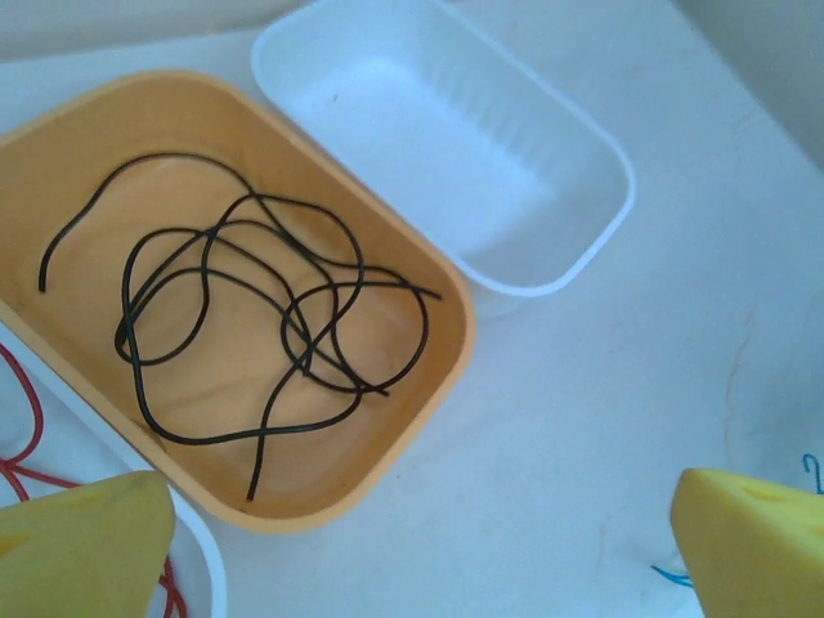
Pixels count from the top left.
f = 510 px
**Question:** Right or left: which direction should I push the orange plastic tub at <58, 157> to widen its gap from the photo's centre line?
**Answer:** left

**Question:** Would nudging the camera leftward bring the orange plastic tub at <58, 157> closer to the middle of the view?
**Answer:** yes

